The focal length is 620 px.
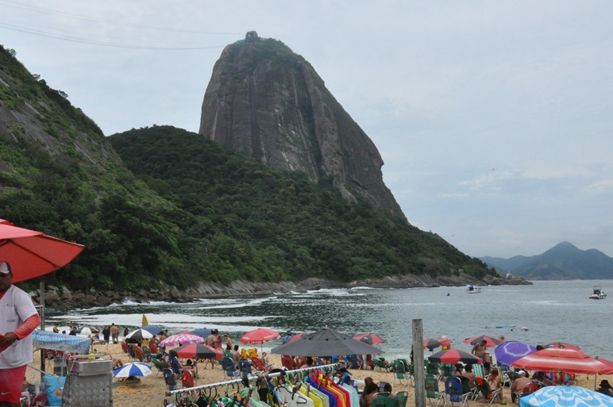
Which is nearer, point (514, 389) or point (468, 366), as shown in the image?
point (514, 389)

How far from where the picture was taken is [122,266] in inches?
2343

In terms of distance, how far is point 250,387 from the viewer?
144 inches

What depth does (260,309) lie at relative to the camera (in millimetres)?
56755

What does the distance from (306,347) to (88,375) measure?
6.03 meters

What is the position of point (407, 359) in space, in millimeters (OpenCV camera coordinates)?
(4041, 6314, 25338)

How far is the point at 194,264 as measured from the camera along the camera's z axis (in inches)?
2834

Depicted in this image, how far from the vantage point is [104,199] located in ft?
218

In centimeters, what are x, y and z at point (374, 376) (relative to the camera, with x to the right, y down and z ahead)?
(214, 552, 1993)

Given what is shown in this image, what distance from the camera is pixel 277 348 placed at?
10.9m

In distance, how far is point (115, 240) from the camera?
58551 millimetres

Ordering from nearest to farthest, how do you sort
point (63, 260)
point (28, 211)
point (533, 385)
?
point (63, 260), point (533, 385), point (28, 211)

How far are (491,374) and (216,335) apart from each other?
1136cm

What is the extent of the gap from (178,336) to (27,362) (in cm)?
1436

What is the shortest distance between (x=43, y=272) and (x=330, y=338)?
608 centimetres

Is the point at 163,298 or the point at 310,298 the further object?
the point at 310,298

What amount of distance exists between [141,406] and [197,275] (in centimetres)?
5958

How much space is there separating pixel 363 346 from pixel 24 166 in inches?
2493

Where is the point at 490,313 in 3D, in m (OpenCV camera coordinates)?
(17.64, 10.73, 61.77)

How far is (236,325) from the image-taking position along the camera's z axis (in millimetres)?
39850

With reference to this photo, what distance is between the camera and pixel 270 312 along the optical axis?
52.6 meters

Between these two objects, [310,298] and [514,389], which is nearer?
[514,389]

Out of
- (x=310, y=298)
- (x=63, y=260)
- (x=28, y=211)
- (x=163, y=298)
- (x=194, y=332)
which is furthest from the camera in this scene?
(x=310, y=298)
